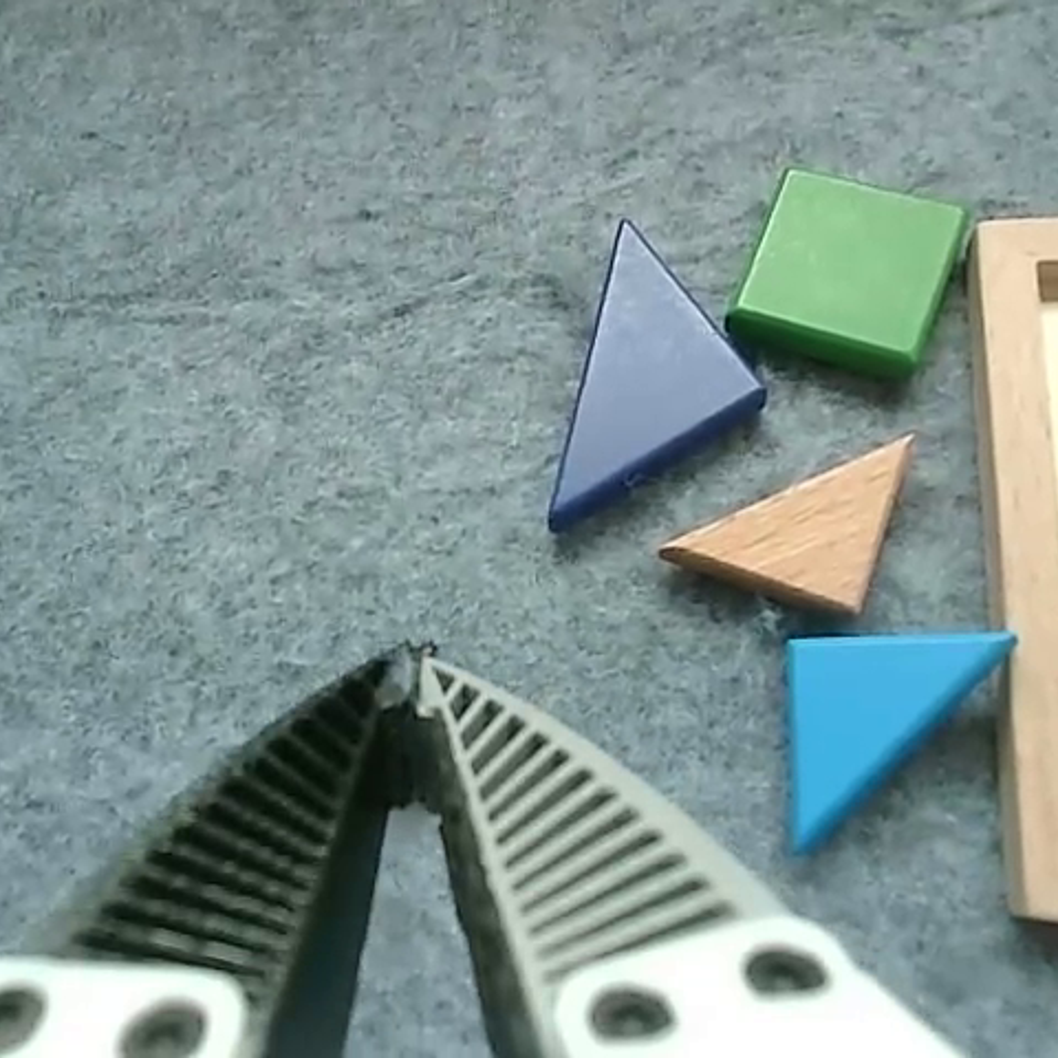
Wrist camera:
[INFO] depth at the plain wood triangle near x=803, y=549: 17 centimetres
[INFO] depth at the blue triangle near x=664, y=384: 18 centimetres
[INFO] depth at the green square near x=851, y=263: 18 centimetres
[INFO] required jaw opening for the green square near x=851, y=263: 3 centimetres
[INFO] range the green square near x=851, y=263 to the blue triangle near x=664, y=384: 4 centimetres
